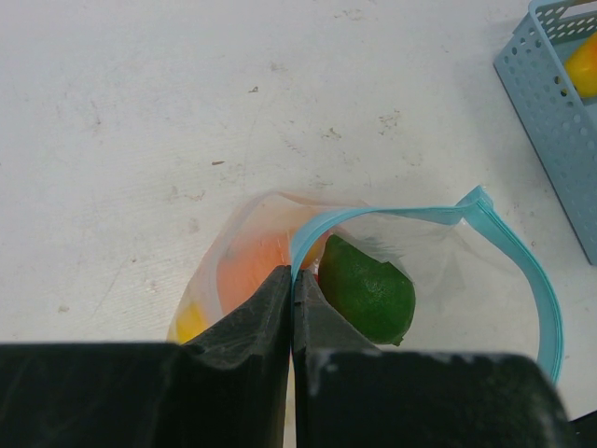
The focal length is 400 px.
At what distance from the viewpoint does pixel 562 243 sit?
1.431 ft

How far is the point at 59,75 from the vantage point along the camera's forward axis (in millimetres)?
413

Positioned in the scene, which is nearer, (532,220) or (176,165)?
(176,165)

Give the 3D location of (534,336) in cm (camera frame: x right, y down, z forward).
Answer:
(24.3, 11.6, 40.5)

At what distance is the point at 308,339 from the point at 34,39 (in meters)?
0.484

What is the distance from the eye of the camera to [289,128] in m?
0.430

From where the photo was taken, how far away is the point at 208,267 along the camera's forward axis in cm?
37.2

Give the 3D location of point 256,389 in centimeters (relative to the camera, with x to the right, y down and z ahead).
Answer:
(-0.7, 2.6, 6.4)

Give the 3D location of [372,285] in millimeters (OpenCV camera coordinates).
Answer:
(51, 42, 276)

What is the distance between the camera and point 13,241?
36.8 cm

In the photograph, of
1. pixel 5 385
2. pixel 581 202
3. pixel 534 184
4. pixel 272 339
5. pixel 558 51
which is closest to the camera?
pixel 5 385

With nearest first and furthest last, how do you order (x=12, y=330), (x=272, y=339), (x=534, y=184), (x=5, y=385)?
(x=5, y=385)
(x=272, y=339)
(x=12, y=330)
(x=534, y=184)

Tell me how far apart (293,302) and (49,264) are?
334 millimetres

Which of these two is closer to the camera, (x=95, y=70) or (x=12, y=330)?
(x=12, y=330)

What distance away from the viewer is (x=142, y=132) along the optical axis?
1.341ft

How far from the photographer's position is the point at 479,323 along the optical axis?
0.402m

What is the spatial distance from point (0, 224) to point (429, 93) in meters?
0.458

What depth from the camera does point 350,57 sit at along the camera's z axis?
46.2 centimetres

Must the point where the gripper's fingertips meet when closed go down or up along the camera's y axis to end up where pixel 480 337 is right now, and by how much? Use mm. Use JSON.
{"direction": "down", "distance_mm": 95}

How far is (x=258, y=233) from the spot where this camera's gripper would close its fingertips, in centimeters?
24.5

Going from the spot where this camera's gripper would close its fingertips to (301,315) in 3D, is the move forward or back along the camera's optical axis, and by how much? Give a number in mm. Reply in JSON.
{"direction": "back", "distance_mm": 50}

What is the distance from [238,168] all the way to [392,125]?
0.177 meters

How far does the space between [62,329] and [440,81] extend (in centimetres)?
46.8

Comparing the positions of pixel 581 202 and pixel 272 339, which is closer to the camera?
pixel 272 339

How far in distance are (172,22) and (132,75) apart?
7.7 centimetres

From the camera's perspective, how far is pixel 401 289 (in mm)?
281

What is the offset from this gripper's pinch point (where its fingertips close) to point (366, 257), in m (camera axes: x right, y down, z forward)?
(0.050, 0.005, 0.140)
